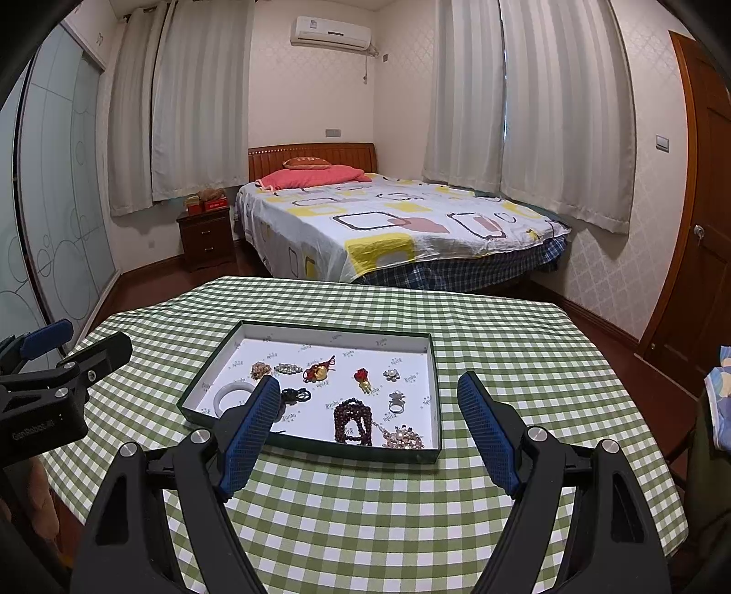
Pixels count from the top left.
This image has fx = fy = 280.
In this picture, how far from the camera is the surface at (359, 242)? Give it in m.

0.73

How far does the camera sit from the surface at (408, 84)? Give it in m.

2.03

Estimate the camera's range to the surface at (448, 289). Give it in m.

0.95

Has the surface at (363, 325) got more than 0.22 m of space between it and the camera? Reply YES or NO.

YES.

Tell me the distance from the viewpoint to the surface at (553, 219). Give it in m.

1.36

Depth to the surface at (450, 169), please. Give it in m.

1.93

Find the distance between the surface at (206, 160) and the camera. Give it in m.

1.86

